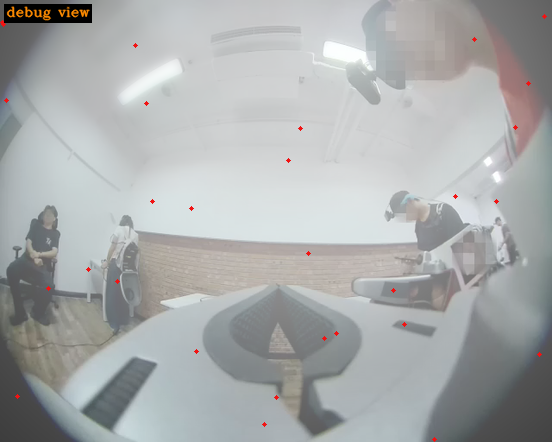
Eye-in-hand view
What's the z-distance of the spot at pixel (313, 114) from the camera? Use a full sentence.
The distance between the lens and the spot at pixel (313, 114) is 1.69 meters.
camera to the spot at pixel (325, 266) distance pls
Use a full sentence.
The z-distance from the camera to the spot at pixel (325, 266) is 1.60 meters.
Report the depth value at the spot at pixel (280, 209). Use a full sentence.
In camera coordinates, the spot at pixel (280, 209) has a depth of 1.75 meters.
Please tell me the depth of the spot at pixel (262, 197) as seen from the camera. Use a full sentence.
The spot at pixel (262, 197) is at a depth of 1.82 meters.
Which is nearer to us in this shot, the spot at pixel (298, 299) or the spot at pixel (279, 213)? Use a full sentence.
Between the spot at pixel (279, 213) and the spot at pixel (298, 299), the nearer to the camera turns out to be the spot at pixel (298, 299).
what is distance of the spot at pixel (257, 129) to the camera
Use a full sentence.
The spot at pixel (257, 129) lies at roughly 1.96 meters from the camera.
